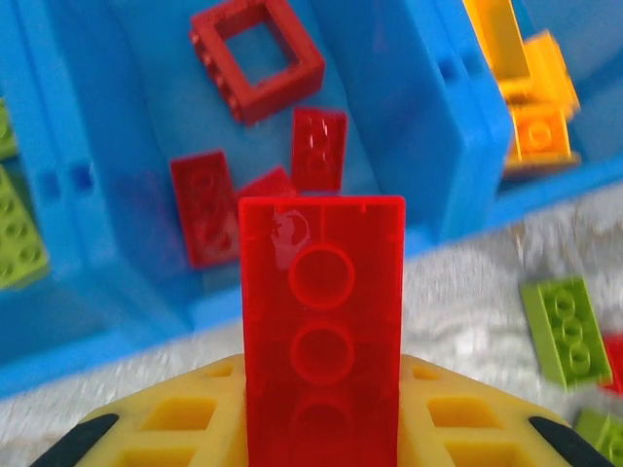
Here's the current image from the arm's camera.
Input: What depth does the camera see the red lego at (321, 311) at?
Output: About 7.0cm
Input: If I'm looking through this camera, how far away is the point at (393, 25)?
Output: About 16.6cm
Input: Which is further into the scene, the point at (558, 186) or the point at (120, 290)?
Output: The point at (558, 186)
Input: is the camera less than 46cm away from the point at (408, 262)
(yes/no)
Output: Yes
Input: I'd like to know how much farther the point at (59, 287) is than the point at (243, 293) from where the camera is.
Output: About 15.8cm
